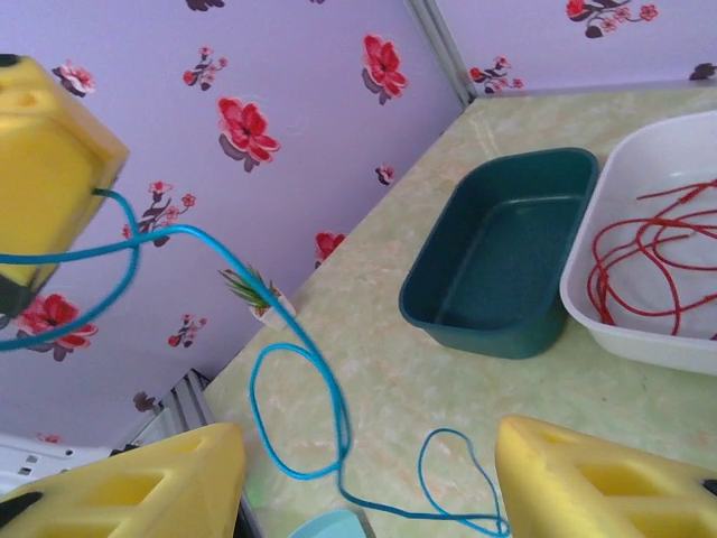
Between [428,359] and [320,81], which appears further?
[320,81]

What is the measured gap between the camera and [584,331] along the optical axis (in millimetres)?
395

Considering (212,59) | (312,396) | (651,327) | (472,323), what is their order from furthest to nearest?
1. (212,59)
2. (312,396)
3. (472,323)
4. (651,327)

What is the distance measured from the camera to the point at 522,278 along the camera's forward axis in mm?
469

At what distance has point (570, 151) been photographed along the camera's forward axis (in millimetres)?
462

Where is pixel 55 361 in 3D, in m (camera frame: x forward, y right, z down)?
(0.636, -0.451, 0.135)

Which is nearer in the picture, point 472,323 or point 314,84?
point 472,323

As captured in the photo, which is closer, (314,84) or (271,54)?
(271,54)

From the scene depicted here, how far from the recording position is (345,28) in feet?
2.352

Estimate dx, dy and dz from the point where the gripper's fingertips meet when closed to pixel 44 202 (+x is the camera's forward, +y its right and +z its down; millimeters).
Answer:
(6, -75, -52)

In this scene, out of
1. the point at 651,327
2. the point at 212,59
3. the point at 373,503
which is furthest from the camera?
the point at 212,59

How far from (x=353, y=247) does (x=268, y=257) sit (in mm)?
159

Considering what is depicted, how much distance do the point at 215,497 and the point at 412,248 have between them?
55.4cm

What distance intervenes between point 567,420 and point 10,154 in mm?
387

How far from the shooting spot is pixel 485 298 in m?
0.479

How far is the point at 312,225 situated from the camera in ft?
2.592

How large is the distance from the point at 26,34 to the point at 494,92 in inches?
28.34

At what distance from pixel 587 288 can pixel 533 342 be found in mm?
66

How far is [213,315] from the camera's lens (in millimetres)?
741

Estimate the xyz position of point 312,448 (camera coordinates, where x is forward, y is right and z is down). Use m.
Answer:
(0.486, -0.055, 0.200)

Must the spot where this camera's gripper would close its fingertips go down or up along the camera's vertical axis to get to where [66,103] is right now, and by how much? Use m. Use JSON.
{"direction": "up", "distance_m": 0.076}

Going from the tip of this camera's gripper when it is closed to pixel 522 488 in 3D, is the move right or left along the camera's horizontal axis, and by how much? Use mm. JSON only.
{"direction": "right", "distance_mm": 28}

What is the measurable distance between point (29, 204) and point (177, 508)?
7.8 centimetres

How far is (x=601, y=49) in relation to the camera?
1.980ft

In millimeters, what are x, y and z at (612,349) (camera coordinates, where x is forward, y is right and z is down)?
(349, 202, 64)

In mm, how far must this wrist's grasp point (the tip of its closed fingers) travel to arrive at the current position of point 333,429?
420

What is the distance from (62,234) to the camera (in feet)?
0.343
